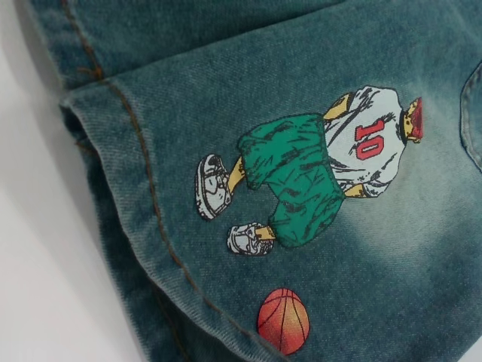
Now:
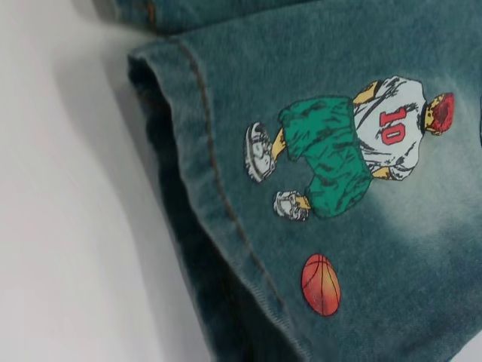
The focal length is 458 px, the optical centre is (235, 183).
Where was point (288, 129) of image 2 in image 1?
[249, 156]
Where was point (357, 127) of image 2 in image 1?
[328, 144]
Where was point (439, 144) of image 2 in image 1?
[417, 152]
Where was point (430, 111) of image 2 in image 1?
[408, 119]
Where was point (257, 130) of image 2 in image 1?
[210, 163]
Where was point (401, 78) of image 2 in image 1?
[373, 88]
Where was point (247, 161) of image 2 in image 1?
[198, 198]
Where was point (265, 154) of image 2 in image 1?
[219, 188]
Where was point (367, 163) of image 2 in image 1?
[338, 182]
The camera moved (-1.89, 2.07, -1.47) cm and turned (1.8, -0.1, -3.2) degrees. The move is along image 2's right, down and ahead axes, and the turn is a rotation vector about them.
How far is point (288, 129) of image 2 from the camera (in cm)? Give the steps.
Match in image 1: (249, 156)
Lens distortion: small
Without the rotation = (249, 156) rotated by (-1.8, 0.1, 3.2) degrees = (251, 171)
Disparity in y = 171 − 129 = 42 px
Pixels from centre = 171 − 183 = -12 px
Depth = (focal length × move down − pixels from centre × move ahead) / disparity = (458 × 2.07 − (-12) × (-1.47)) / 42 = (948.06 − 17.64) / 42 = 930.42 / 42 = 22.2 cm
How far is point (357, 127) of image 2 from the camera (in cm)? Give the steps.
Match in image 1: (328, 144)
Lens distortion: small
Without the rotation = (328, 144) rotated by (-1.8, 0.1, 3.2) degrees = (330, 164)
Disparity in y = 164 − 127 = 37 px
Pixels from centre = 164 − 183 = -19 px
Depth = (focal length × move down − pixels from centre × move ahead) / disparity = (458 × 2.07 − (-19) × (-1.47)) / 37 = (948.06 − 27.93) / 37 = 920.13 / 37 = 24.9 cm
